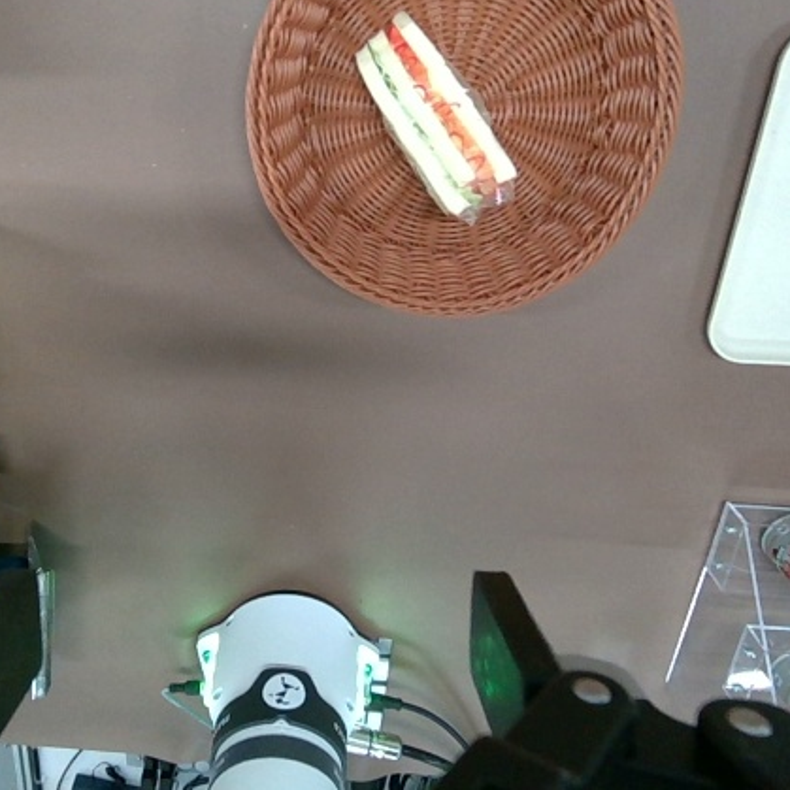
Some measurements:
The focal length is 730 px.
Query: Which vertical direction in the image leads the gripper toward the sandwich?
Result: up
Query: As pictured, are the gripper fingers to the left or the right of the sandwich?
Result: left
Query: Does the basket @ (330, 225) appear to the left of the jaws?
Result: No.
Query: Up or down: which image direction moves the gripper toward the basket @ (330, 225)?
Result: up
